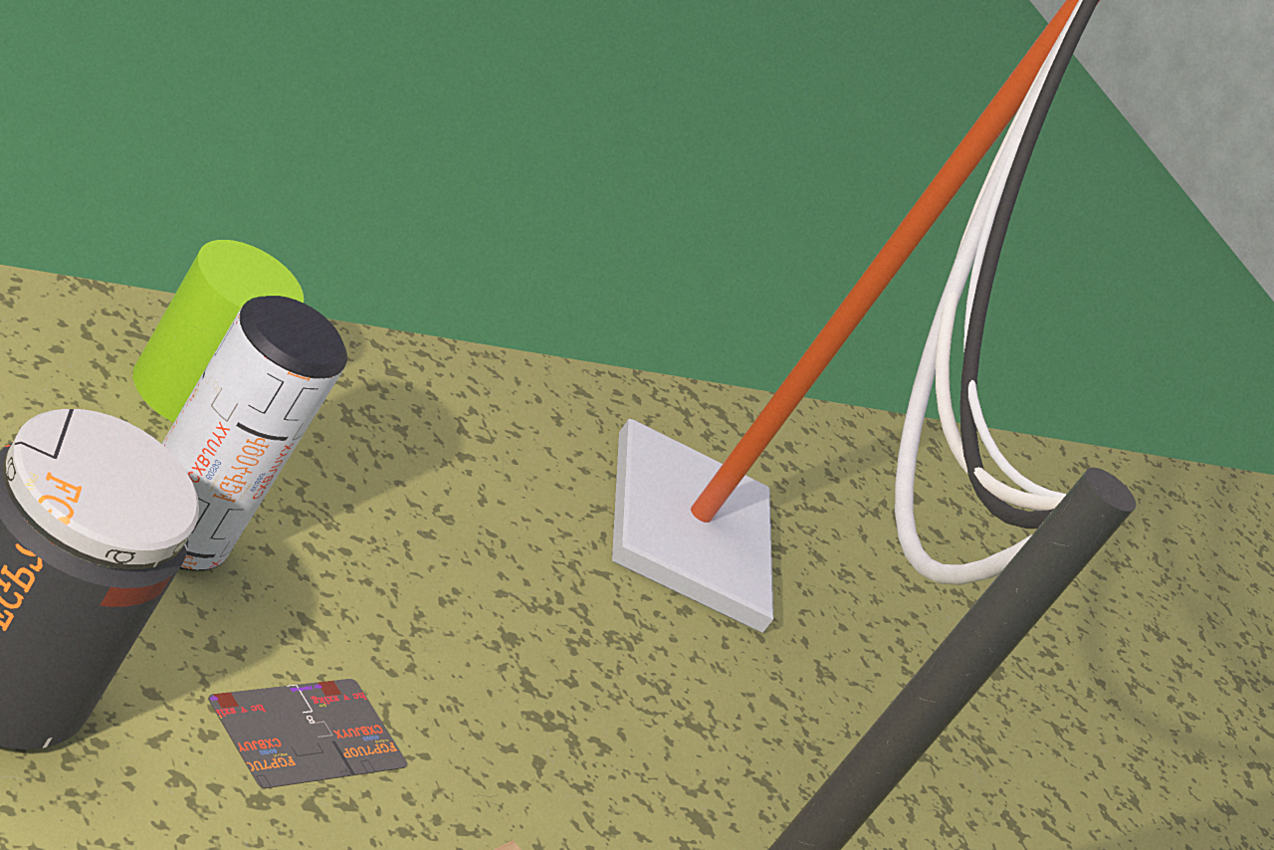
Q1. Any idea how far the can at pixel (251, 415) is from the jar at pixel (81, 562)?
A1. around 16.3 centimeters

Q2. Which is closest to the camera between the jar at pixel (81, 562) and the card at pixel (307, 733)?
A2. the jar

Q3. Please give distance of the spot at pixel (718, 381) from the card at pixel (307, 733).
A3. around 181.8 centimeters

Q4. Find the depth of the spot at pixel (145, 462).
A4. around 105.5 centimeters

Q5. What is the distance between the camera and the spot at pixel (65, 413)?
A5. around 105.1 centimeters

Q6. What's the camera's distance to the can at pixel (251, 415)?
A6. around 116.0 centimeters

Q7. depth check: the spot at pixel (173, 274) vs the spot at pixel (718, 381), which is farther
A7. the spot at pixel (718, 381)

